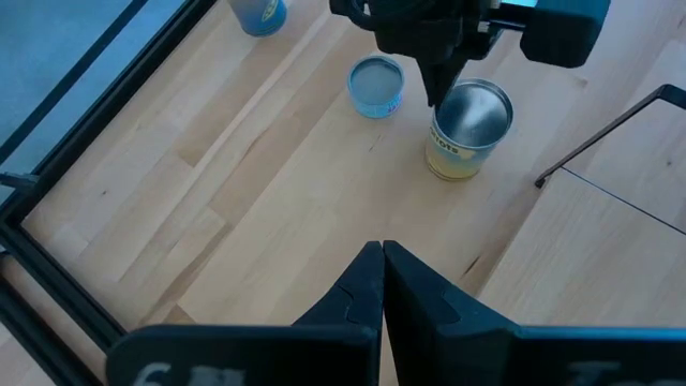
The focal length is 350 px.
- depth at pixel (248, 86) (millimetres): 453
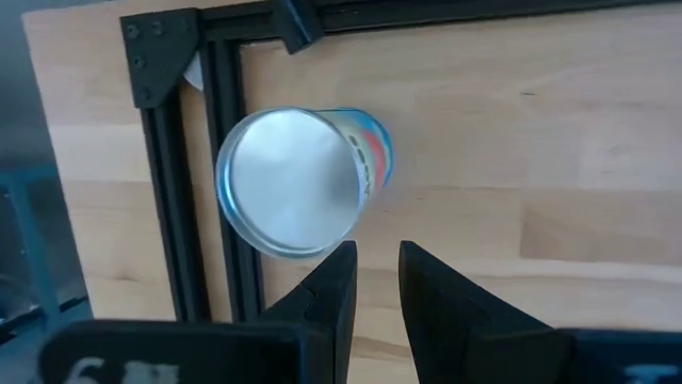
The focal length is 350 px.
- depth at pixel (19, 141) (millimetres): 1444
